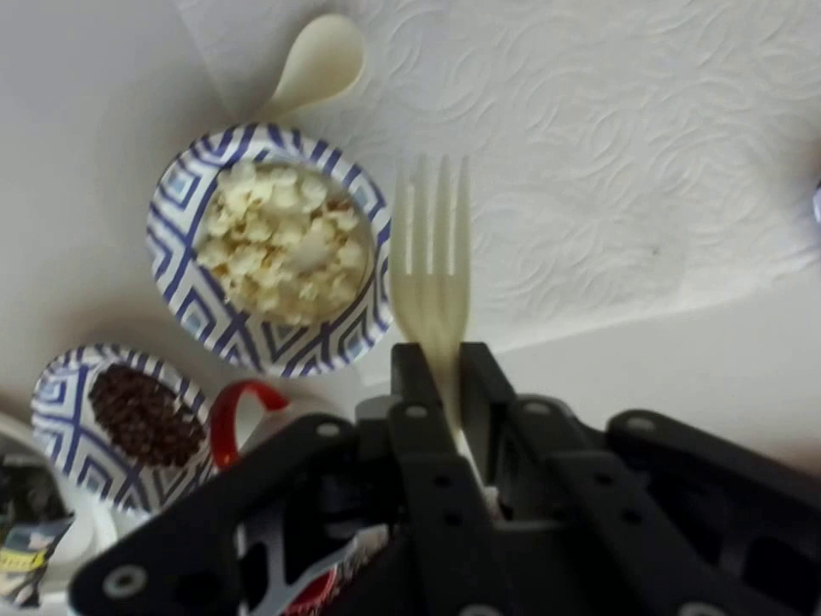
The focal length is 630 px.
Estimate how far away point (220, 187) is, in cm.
36.1
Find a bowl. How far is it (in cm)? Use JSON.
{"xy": [279, 349], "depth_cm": 37.8}
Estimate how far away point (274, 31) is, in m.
0.323
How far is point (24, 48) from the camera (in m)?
0.362
